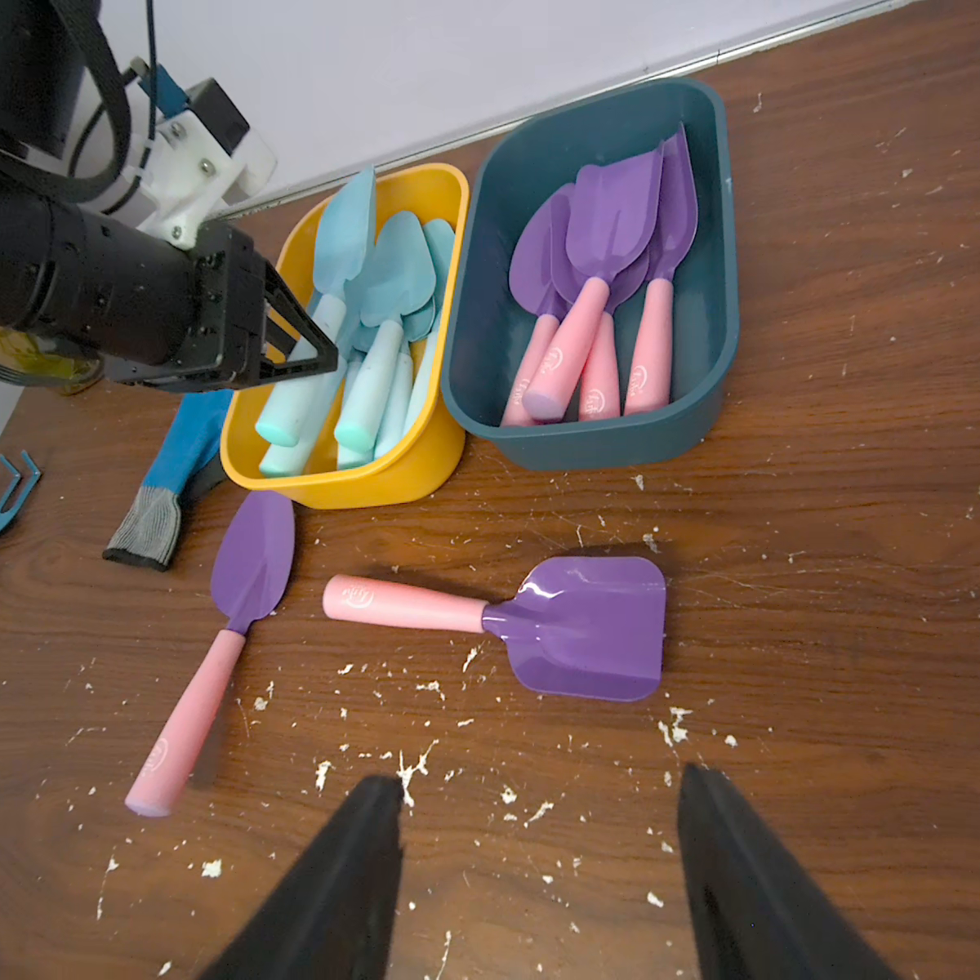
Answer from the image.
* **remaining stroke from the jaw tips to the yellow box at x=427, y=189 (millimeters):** 415
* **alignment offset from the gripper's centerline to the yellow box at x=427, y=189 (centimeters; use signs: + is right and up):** -7.6, 9.5
